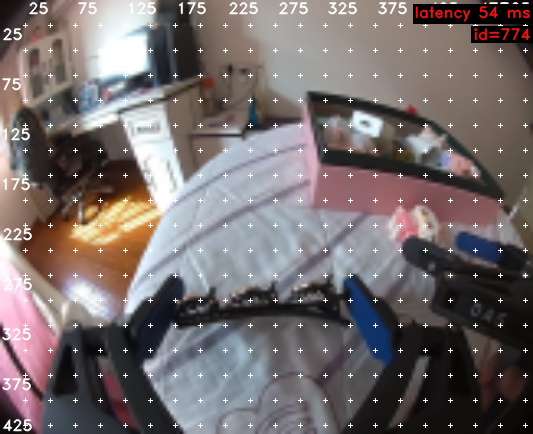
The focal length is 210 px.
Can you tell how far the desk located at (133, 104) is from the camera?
73 centimeters
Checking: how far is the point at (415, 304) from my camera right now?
11 centimeters
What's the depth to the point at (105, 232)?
110 centimeters
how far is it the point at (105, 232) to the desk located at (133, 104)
87 centimeters
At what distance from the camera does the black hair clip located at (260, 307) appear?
9 centimeters
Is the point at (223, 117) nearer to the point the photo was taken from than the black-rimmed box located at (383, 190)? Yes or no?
no
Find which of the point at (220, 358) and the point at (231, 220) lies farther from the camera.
the point at (231, 220)
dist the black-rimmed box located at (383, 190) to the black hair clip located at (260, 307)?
14 centimeters
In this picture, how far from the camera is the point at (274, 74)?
103 centimeters
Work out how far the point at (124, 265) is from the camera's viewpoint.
93 centimeters
